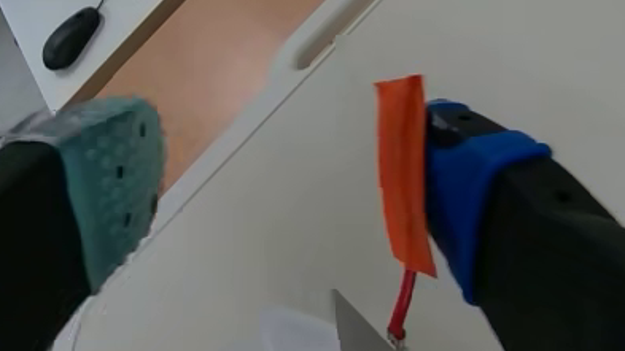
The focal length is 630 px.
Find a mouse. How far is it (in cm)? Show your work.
Pixel: (72, 35)
Edge pixels: (49, 67), (90, 9)
Size in the image = sqrt((90 - 49)**2 + (67 - 9)**2) = 71 px
True size ~ 10.2 cm
Depth = focal length * true size / size in the image = 630 * 10.2 / 71 = 90.5 cm
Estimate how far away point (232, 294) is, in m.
0.307
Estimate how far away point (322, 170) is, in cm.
31.6
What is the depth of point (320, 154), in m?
0.321
